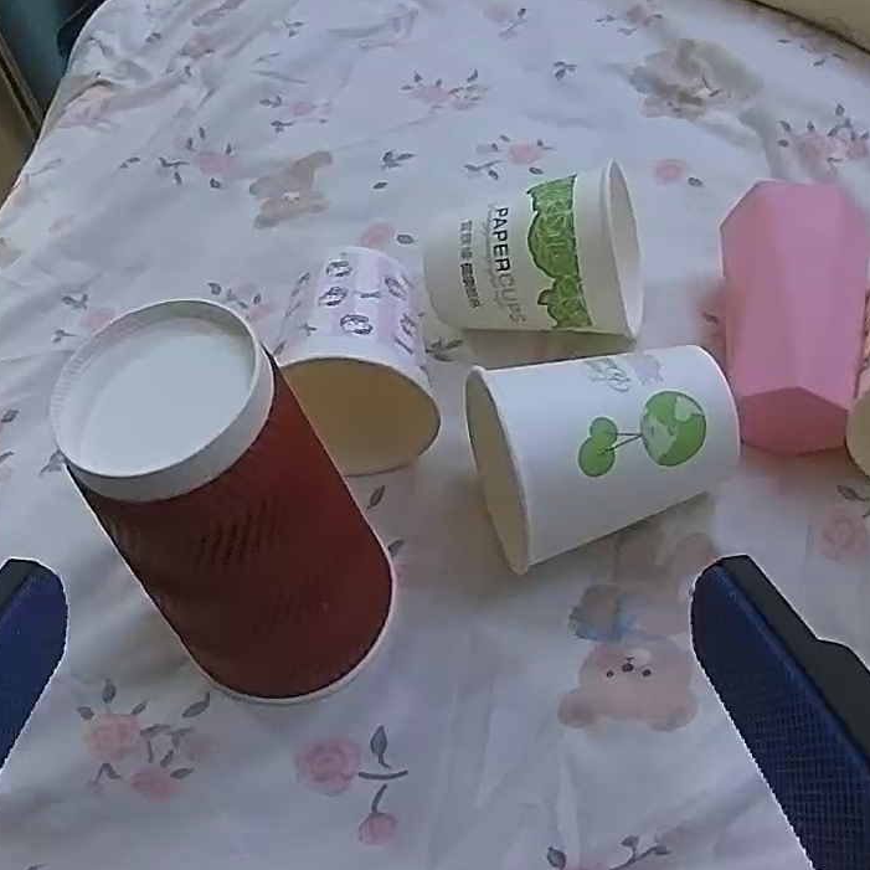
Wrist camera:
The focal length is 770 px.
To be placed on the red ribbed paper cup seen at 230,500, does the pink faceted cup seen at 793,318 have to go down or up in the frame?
Down

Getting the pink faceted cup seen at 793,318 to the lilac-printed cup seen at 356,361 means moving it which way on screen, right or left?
Left

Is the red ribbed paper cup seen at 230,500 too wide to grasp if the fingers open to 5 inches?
No

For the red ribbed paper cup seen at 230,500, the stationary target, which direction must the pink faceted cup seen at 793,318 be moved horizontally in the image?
Left

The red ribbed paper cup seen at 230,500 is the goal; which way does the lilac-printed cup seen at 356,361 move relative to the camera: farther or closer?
Closer

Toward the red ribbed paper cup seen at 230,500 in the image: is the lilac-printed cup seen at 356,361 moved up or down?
Down

